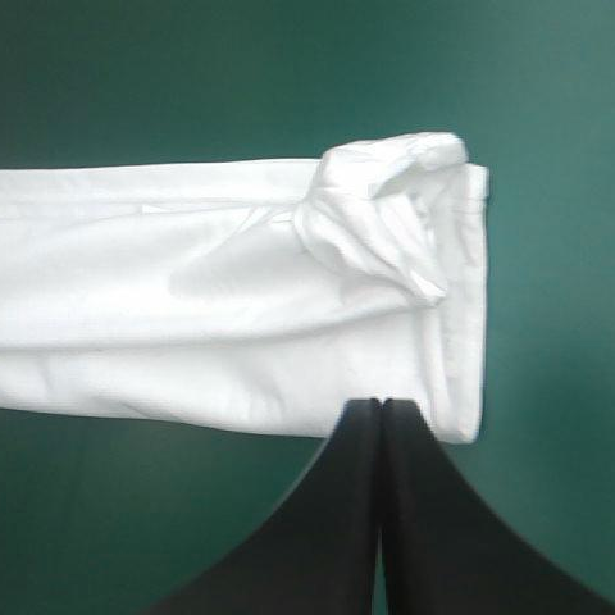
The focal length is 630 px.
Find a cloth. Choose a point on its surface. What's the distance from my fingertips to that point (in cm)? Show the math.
Where the fingertips would meet: at (380, 444), depth ~ 12.2 cm
Cloth: at (249, 295), depth ~ 33.8 cm
Forward = object depth - fingertip depth = 33.8 - 12.2 = 21.6 cm
Right of the fingertips ~ -6.8 cm
Down from the fingertips ~ -2.3 cm
Total distance = sqrt(forward**2 + right**2 + down**2) = sqrt(21.6**2 + (-6.8)**2 + (-2.3)**2) = 22.8 cm
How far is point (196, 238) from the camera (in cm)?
35.2
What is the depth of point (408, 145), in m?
0.286
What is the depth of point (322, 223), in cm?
30.2
